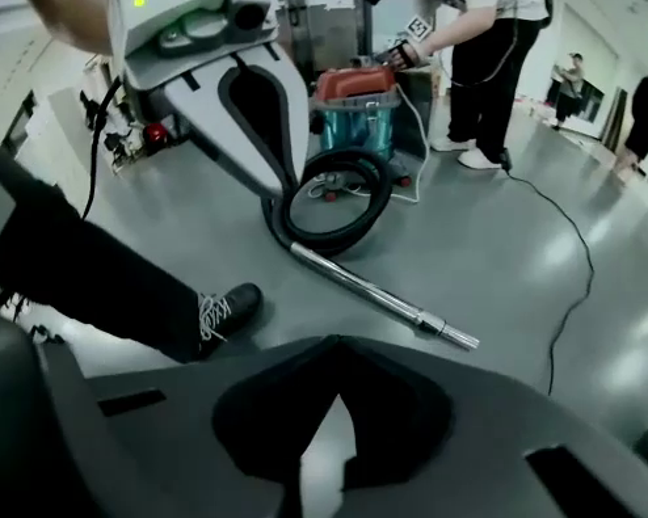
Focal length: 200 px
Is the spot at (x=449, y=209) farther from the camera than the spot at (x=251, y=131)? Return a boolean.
True
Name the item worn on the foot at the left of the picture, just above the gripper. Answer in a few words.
A black shoe
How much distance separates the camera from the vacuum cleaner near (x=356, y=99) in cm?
That's 50.0 cm.
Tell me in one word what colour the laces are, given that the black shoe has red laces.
White
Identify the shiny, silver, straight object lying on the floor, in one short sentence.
It is a metal vacuum tube.
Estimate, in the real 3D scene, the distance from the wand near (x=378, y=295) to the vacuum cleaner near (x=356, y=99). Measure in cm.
Estimated: 59.8 cm.
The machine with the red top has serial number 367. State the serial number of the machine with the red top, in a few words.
Serial number 367
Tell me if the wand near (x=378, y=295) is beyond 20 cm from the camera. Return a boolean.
True
